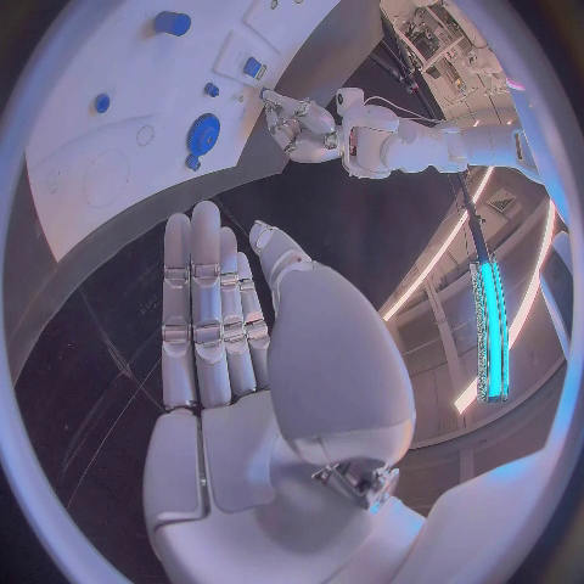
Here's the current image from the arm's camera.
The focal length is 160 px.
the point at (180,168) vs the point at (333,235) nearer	point at (180,168)
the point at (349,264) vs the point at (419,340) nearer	point at (349,264)
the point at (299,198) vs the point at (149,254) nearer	point at (149,254)
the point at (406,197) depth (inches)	31.4
